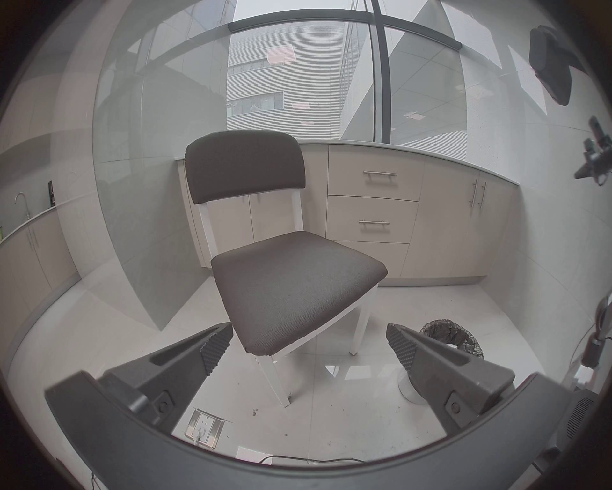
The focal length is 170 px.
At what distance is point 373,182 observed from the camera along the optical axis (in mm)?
678

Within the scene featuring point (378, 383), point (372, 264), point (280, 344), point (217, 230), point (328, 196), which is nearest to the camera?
point (280, 344)

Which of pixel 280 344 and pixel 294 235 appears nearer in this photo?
pixel 280 344

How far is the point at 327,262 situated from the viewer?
0.417 meters

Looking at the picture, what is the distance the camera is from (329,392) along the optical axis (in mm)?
465

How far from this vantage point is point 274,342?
0.708 feet

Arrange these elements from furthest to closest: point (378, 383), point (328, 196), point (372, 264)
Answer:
point (328, 196) → point (378, 383) → point (372, 264)

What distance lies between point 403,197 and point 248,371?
1003mm

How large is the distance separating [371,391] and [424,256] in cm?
72.6

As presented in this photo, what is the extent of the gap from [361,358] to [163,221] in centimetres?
110.3

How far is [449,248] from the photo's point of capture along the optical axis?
76.4 centimetres

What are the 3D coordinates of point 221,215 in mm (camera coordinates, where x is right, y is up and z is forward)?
(-456, 158, 816)

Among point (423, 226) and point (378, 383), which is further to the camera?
point (423, 226)

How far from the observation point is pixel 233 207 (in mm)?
789

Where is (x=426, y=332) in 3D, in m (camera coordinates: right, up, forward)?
(0.393, -0.289, 0.430)

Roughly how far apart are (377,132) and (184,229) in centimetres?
137.0

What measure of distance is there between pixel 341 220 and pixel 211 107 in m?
1.138

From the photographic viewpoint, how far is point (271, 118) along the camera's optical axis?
3.413 ft

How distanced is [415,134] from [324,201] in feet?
2.976

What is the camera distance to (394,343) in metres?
0.082

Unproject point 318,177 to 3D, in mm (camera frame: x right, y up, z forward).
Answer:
(54, 296, 696)

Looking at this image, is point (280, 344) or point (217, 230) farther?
point (217, 230)

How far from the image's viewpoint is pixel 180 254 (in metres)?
0.784
